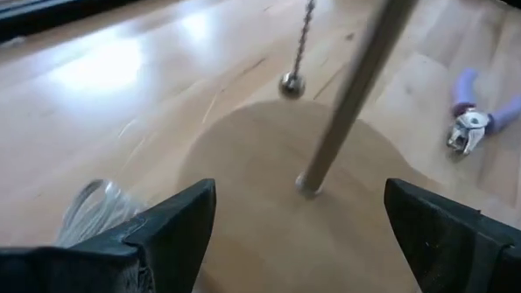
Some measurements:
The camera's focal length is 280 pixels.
Query: I need to point straight at the disc at (286, 193). How much left/right, how much up/down (centimeters)? Answer in JSON. Positive means left and down.
Result: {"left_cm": 0.5, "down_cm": 4.3}
Query: How far forward until the jaws are level with the disc at (286, 193) (centimeters)? Answer in JSON.
Result: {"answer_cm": 7.4}
